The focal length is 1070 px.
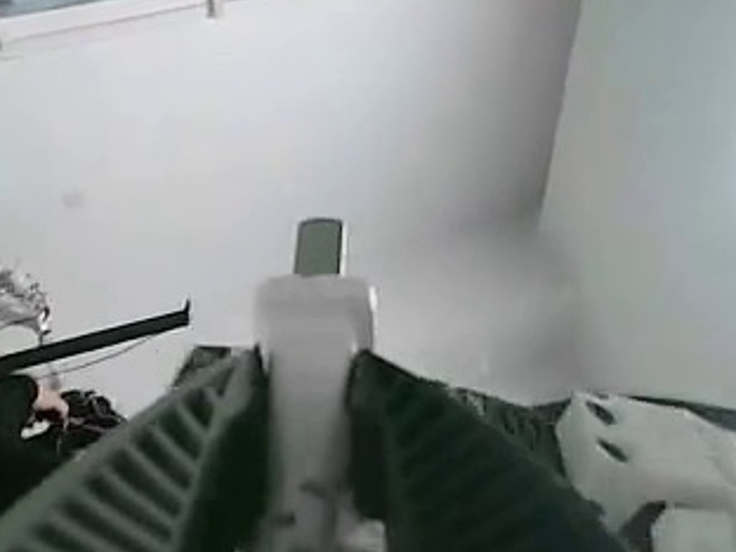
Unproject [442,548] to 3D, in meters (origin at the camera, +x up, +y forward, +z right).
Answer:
(-0.023, 0.095, 0.006)

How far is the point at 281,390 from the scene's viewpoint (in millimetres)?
121

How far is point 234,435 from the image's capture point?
11.2 centimetres

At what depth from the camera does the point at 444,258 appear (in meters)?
2.748

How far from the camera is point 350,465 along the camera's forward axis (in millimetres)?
122

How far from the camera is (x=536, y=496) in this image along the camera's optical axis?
99 mm

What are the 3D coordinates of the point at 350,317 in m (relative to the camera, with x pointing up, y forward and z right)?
(-0.005, 0.124, -0.002)

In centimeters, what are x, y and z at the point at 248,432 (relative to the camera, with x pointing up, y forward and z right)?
(-1.7, 11.6, -1.3)

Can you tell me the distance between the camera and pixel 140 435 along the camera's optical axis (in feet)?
0.349

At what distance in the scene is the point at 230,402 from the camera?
4.47 inches

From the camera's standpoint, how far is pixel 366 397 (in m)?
0.116

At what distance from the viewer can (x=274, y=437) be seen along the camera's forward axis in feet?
0.401
